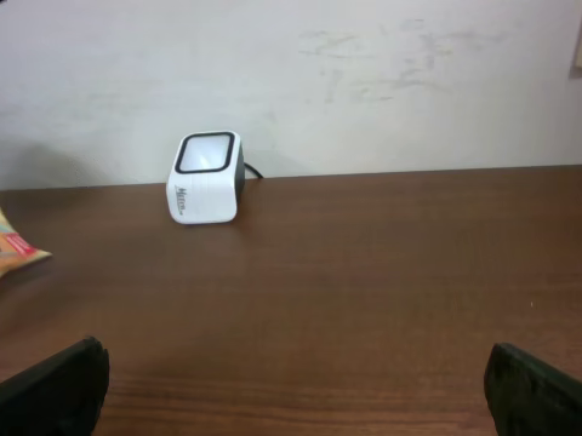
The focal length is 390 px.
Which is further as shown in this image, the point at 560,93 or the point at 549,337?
the point at 560,93

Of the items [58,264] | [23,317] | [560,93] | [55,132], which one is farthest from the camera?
[55,132]

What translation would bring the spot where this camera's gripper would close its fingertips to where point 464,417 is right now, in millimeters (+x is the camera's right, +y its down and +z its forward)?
(114, 97, 162)

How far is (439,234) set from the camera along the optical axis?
1.476 ft

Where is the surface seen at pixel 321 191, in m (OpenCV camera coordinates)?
(0.045, -0.038, 0.574)

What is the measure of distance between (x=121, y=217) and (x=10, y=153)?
270mm

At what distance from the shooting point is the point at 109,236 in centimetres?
51.5

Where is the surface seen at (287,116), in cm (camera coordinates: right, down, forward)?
(-0.4, -15.0, 58.1)

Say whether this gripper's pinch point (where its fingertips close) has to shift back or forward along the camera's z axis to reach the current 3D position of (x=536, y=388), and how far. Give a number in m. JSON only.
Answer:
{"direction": "back", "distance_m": 0.020}

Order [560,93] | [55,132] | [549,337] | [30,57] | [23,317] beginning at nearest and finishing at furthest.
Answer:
[549,337] < [23,317] < [560,93] < [30,57] < [55,132]

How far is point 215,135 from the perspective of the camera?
55.8 cm

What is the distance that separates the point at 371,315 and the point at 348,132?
1.051 ft

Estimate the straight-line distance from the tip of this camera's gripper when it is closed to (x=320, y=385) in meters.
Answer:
0.214

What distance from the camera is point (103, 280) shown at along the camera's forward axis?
43.1 centimetres

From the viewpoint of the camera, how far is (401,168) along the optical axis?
60.8cm

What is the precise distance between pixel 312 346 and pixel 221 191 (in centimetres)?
24.4

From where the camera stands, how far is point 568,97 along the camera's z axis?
530 mm

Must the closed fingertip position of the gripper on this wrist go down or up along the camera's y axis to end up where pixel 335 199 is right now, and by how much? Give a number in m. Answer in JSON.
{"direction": "up", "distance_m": 0.061}

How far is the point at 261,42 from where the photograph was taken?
531mm

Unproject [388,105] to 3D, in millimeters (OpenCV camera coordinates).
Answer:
(139, -160, 559)

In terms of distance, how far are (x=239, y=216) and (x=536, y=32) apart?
1.479 feet

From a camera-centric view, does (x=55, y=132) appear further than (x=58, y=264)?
Yes

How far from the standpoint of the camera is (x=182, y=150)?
0.542 metres

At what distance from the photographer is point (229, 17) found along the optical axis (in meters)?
0.518

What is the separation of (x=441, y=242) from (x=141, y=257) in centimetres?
34.5

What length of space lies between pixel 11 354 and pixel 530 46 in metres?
0.672

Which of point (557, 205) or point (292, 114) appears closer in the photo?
point (557, 205)
